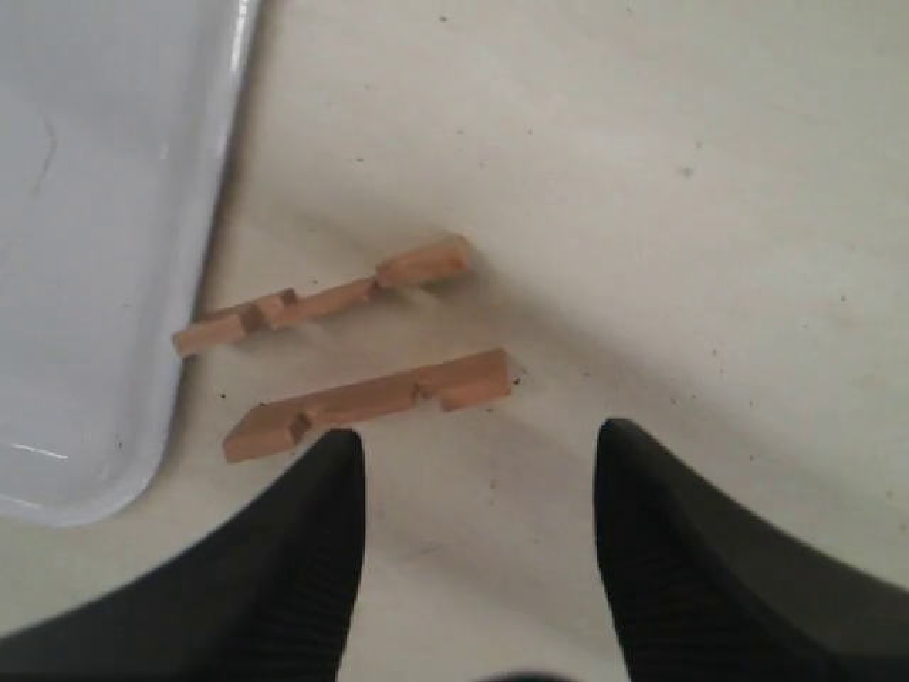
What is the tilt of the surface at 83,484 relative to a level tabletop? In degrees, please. 28°
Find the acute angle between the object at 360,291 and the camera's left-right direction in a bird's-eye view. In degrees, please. 17°
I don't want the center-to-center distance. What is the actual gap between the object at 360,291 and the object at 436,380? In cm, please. 2.4 cm
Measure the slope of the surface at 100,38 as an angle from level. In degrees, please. 0°
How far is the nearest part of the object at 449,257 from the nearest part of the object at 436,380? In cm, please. 2.4 cm
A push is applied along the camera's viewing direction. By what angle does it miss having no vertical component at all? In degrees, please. 77°
